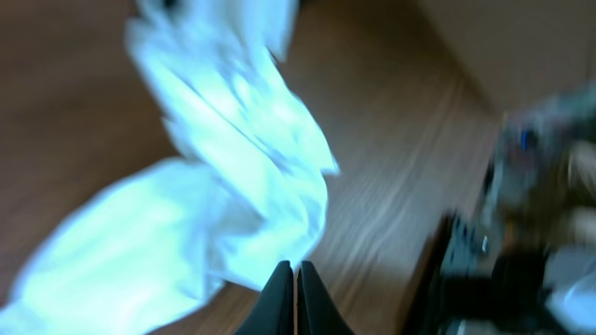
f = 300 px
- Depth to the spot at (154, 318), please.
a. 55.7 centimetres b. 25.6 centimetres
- b
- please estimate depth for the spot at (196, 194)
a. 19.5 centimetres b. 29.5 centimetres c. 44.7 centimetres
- b
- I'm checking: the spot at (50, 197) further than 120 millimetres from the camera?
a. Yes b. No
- a
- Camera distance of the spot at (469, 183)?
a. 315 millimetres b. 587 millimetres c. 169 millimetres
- b
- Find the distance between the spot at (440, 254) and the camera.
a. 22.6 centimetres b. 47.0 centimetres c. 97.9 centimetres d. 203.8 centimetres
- b
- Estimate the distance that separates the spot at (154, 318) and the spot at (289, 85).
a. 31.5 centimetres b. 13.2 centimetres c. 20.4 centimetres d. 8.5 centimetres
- a
